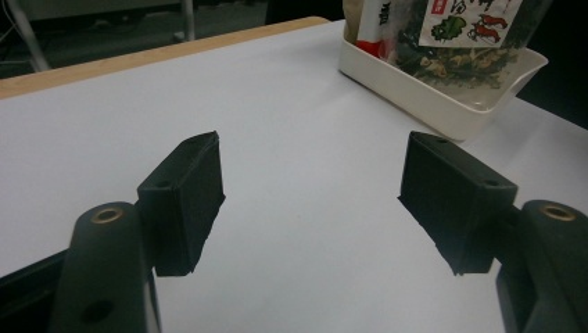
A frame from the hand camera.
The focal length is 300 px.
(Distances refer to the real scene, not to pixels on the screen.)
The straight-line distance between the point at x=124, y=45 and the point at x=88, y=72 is 1632 millimetres.
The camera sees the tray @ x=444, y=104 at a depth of 353 millimetres.
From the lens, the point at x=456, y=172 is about 81 millimetres away.
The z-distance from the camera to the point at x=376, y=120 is 381 millimetres.
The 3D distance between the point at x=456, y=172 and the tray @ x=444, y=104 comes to 312 millimetres.
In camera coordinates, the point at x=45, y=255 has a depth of 200 millimetres.
